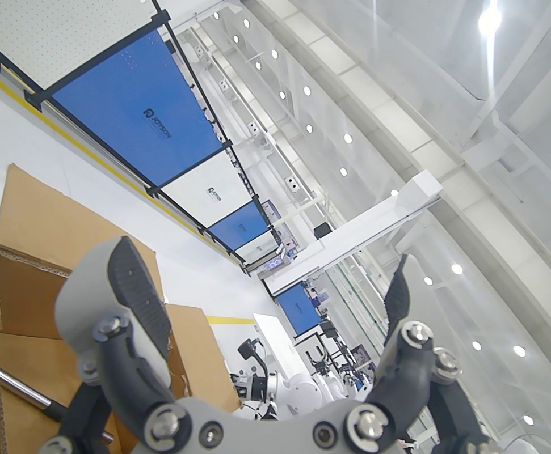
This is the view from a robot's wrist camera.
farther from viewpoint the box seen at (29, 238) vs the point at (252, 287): the point at (252, 287)
